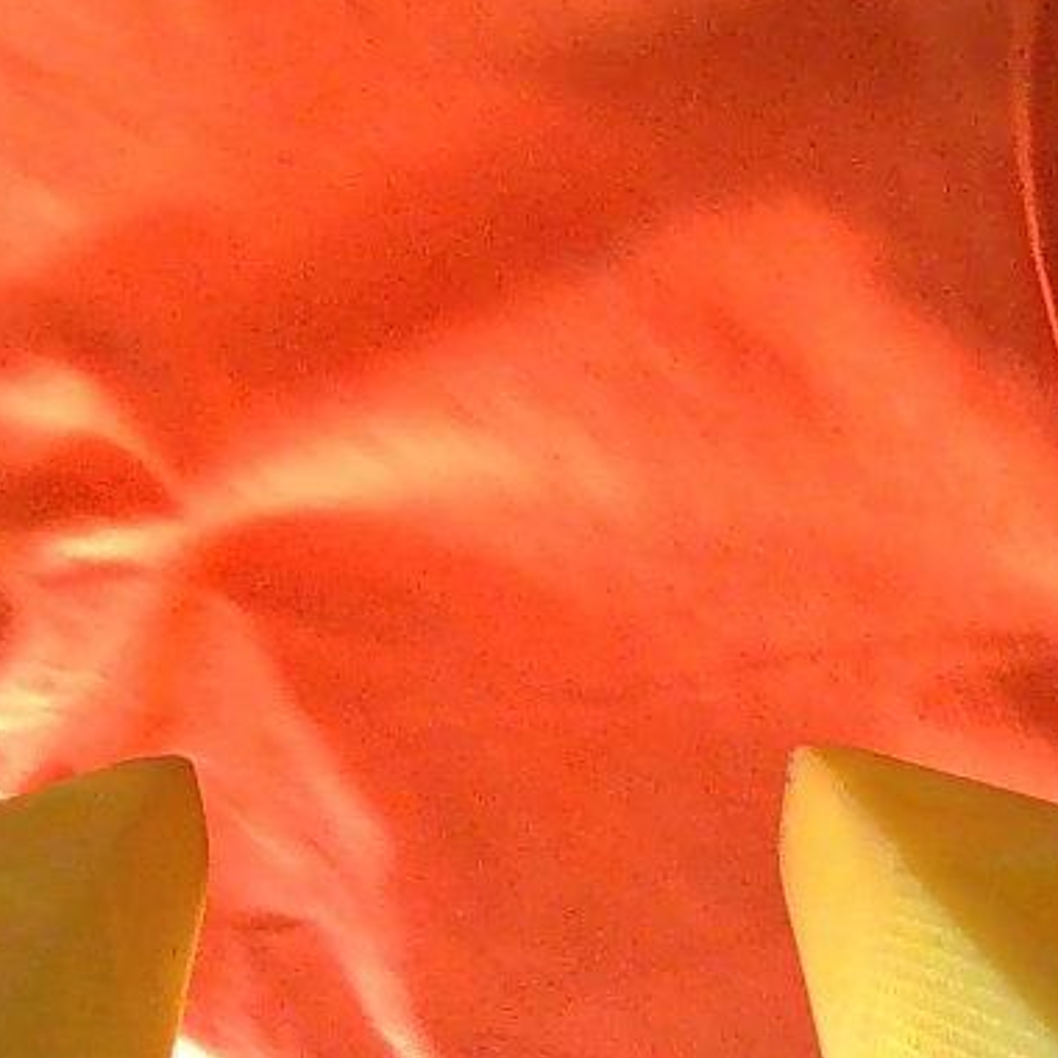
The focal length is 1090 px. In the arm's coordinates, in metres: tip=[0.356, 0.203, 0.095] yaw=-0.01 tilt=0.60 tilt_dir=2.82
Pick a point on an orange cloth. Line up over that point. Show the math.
Orange cloth: pixel (327, 251)
Where the gripper would land: (775, 522)
Offset right in the image ≈ -0.078 m
Offset up in the image ≈ 0.034 m
Image right, in the arm's axes = (cos(yaw), sin(yaw)) = (cos(-0.01), sin(-0.01)) = (1.000, -0.010)
Image up, in the arm's axes = (-sin(yaw), cos(yaw)) = (0.010, 1.000)
Move = offset right × image right + offset up × image up = -0.078 × (1.000, -0.010) + 0.034 × (0.010, 1.000) = (-0.078, 0.035) m
New position = tip + move = (0.356, 0.203) + (-0.078, 0.035) = (0.278, 0.238) m
Length of the move = √((-0.078)² + 0.035²) = 0.085 m
Lined up before moving (within 0.02 m)? 0.085 ≥ 0.02, so no
